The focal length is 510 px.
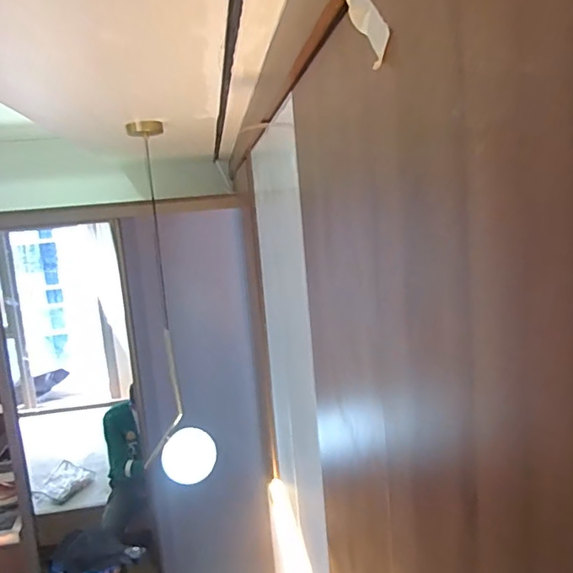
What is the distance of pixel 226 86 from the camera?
1.080 metres

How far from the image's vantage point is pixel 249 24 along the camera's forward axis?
74.3 centimetres

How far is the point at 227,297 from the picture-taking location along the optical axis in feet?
8.657

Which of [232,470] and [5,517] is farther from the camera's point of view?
[232,470]

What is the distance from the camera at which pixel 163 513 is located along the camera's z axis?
8.324 feet

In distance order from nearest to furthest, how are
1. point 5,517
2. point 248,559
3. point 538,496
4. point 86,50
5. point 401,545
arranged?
point 538,496, point 401,545, point 86,50, point 5,517, point 248,559

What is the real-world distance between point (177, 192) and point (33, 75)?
0.823 meters

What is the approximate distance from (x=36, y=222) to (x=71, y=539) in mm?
1238

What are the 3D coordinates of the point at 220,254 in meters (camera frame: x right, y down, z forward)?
(-0.333, -0.163, 2.559)

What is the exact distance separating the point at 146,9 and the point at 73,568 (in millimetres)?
1610

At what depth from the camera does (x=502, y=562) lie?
2.211 ft

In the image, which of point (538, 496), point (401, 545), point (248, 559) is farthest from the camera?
point (248, 559)

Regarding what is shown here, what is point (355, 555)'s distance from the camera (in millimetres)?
804

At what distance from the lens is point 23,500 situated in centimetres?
213.6

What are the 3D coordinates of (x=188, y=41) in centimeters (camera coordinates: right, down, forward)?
(-32.4, -80.8, 168.0)

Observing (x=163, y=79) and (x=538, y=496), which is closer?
(x=538, y=496)

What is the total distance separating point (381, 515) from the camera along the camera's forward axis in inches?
31.16

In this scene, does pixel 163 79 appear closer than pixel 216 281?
Yes

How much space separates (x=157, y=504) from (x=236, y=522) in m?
0.406

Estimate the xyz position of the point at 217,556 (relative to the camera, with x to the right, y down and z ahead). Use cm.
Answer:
(-34.1, 134.3, 253.1)

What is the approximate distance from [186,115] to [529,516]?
67.34 inches

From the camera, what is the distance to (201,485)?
2632 millimetres

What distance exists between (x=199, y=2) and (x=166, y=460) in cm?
138.8
